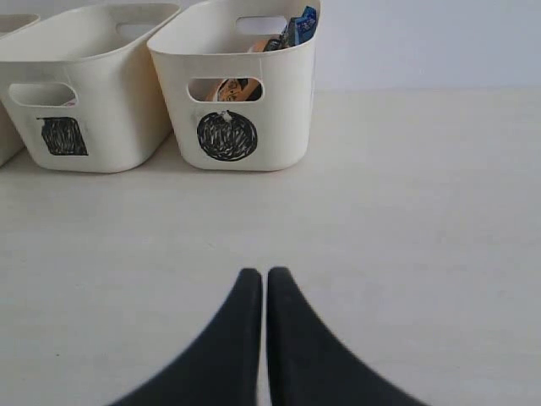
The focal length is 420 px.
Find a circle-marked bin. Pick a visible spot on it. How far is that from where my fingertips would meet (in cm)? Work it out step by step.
Where the fingertips would meet: at (267, 295), depth ~ 12.0 cm
Circle-marked bin: at (201, 46), depth ~ 59.4 cm
Ahead = object depth - fingertip depth = 59.4 - 12.0 = 47.4 cm
Right of the fingertips ~ -9.5 cm
Down from the fingertips ~ -22.9 cm
Straight-line distance = sqrt(ahead**2 + right**2 + down**2) = sqrt(47.4**2 + (-9.5)**2 + (-22.9)**2) = 53.5 cm
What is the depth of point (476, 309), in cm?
31.4
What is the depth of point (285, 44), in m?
0.536
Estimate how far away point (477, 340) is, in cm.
29.4
